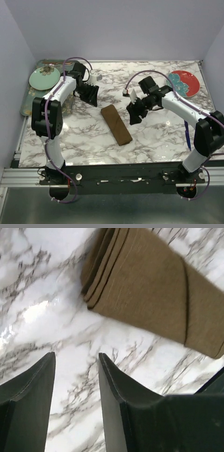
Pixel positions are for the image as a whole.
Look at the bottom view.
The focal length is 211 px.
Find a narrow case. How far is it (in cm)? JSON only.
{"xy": [158, 302], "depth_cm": 22.0}
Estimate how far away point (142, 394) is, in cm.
7.6
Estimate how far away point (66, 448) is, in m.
0.307
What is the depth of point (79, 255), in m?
0.195
